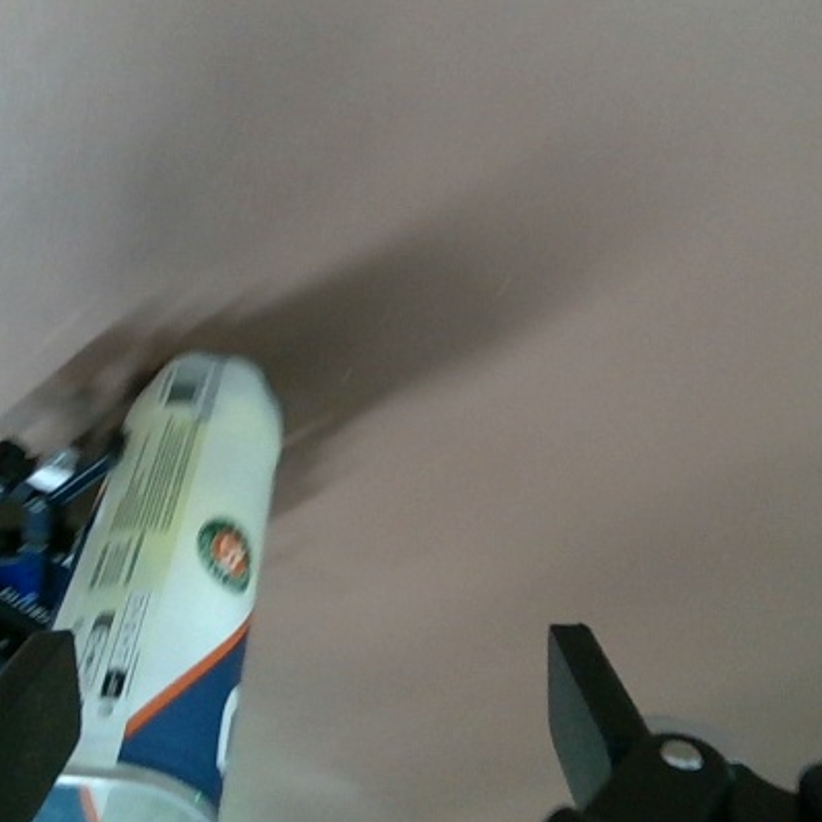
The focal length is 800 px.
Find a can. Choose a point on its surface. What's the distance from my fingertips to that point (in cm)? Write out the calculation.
Where the fingertips would meet: at (314, 639), depth ≈ 16.4 cm
Can: at (153, 608), depth ≈ 26.8 cm
Forward = object depth - fingertip depth = 26.8 - 16.4 = 10.4 cm
Right of the fingertips ≈ -6.1 cm
Down from the fingertips ≈ 2.8 cm
Distance = √(forward² + right² + down²) = √(10.4² + (-6.1)² + 2.8²) = 12.4 cm
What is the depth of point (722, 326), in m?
0.38
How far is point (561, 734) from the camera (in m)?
0.14
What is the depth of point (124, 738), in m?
0.23
